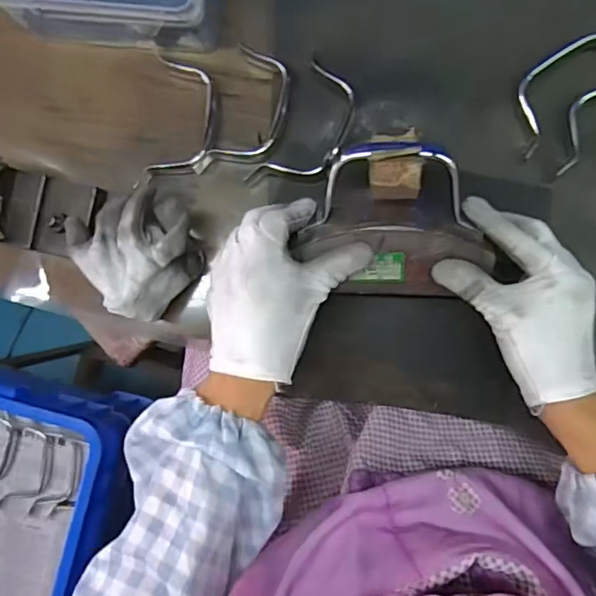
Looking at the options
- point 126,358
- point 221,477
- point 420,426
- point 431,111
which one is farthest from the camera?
point 126,358

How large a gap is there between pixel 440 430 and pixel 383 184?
256mm

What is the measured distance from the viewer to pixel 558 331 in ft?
1.150

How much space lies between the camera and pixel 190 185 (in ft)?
1.516

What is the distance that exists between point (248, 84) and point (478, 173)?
0.205 meters

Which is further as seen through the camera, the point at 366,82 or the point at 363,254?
the point at 366,82

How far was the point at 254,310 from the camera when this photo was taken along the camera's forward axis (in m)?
0.355

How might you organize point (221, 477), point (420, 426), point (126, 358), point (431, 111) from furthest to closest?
point (126, 358) → point (420, 426) → point (431, 111) → point (221, 477)

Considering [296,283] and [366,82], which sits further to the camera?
[366,82]

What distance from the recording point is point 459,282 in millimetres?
369

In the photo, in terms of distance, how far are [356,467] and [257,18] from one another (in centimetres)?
38.5

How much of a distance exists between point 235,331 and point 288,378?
4.7 cm

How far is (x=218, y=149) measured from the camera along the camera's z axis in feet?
1.510

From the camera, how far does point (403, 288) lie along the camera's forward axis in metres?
0.390

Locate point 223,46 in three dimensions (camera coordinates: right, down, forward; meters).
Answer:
(-0.063, -0.213, 0.471)

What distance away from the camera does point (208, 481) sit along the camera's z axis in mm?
344

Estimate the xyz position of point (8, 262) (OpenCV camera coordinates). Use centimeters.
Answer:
(-25.8, -3.2, 49.5)

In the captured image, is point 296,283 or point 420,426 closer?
point 296,283

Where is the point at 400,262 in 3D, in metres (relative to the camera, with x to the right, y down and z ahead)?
(0.070, -0.024, 0.380)

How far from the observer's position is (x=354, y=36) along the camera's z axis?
46.0cm

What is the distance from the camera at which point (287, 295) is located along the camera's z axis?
0.362 m

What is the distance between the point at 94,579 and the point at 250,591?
0.451 ft

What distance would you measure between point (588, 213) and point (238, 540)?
35.4 cm
